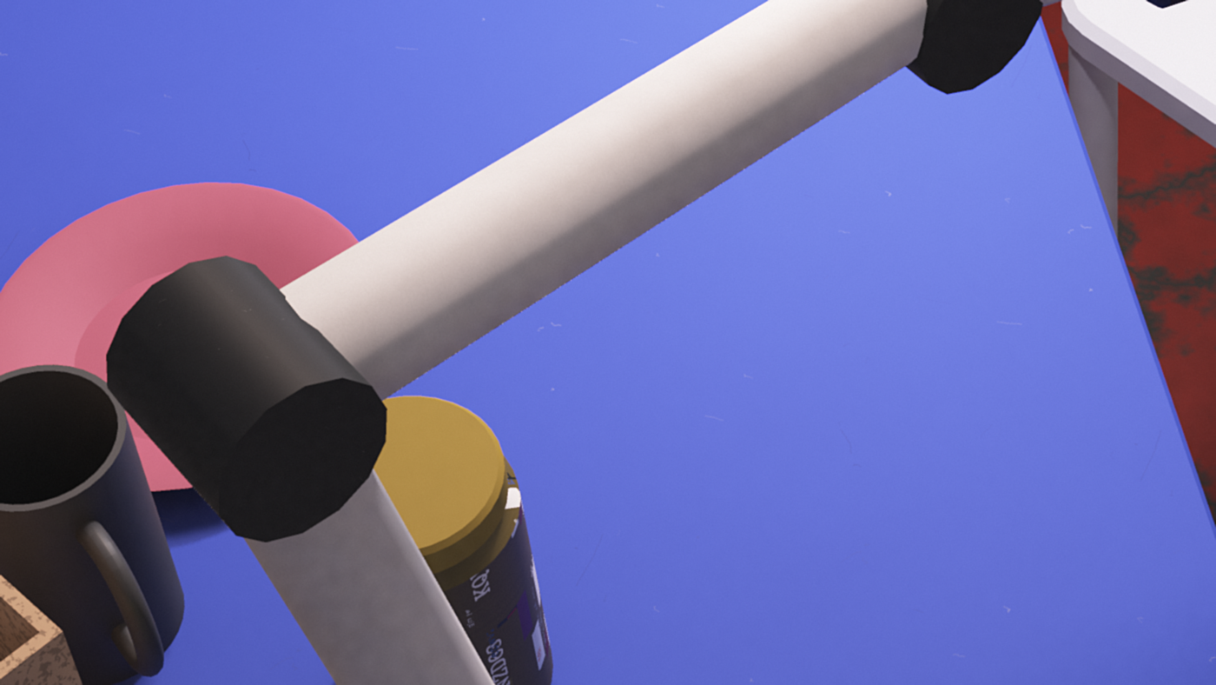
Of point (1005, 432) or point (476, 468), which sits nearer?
point (476, 468)

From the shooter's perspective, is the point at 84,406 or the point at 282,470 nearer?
the point at 282,470

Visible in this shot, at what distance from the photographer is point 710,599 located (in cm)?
134.0

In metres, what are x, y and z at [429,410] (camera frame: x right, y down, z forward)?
(-0.063, 0.024, 1.250)

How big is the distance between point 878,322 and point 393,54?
0.270 metres

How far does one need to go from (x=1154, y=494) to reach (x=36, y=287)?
46.7 centimetres

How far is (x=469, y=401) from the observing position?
1.418m

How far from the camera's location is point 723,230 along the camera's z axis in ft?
4.804

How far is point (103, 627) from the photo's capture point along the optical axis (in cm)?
131.8

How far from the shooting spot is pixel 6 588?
109.6cm

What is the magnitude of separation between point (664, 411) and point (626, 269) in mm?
79

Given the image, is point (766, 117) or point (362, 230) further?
point (362, 230)

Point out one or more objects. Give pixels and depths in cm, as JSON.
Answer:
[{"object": "mug", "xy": [89, 530], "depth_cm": 127.1}]

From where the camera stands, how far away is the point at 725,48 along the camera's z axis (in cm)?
107.9

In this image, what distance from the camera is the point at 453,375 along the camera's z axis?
1.427m

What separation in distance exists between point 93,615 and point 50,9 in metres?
0.385

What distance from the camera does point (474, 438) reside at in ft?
4.067

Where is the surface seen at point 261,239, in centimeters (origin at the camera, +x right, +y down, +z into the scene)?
(-14.5, -4.3, 147.4)
